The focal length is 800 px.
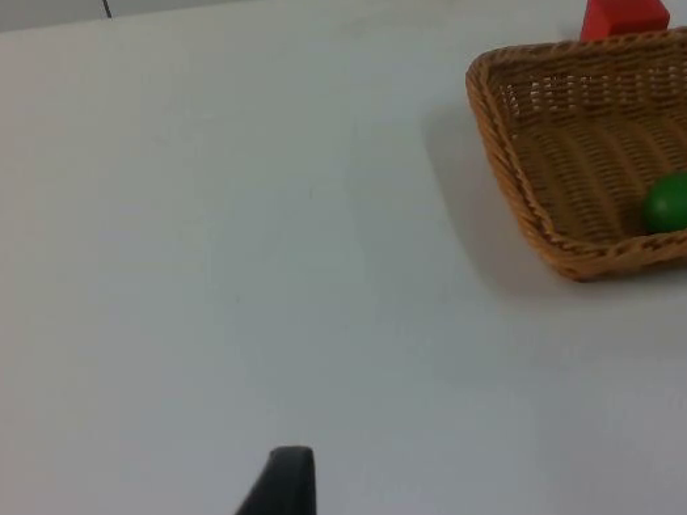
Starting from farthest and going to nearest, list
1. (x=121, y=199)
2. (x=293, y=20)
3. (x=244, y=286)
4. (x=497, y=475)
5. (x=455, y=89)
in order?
(x=293, y=20), (x=455, y=89), (x=121, y=199), (x=244, y=286), (x=497, y=475)

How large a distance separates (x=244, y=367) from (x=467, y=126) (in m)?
0.269

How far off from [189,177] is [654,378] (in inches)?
13.49

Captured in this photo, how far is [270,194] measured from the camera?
575mm

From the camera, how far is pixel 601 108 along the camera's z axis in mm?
594

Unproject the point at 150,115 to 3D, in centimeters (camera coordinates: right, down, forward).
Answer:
(-15.4, -11.3, 64.3)

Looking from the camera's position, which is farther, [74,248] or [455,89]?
[455,89]

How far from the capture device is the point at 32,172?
602 millimetres

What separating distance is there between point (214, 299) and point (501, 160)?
20.0 centimetres

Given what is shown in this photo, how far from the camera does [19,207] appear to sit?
0.575m

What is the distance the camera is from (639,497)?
41.2cm

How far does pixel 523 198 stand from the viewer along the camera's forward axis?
19.00 inches

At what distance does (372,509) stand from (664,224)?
24.7cm

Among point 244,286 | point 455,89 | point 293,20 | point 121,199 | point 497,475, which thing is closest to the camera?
point 497,475

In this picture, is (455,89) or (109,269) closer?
(109,269)

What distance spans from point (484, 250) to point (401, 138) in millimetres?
129

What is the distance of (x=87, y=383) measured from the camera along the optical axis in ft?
1.541

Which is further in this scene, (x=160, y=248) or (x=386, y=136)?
(x=386, y=136)

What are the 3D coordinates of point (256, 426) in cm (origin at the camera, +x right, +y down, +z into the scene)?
(-4.9, 9.4, 44.6)

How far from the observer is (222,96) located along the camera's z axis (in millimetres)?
659

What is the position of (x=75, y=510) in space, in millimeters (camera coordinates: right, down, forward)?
(-139, 131, 416)

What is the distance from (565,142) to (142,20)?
40.1 centimetres

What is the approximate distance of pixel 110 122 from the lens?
2.099 ft
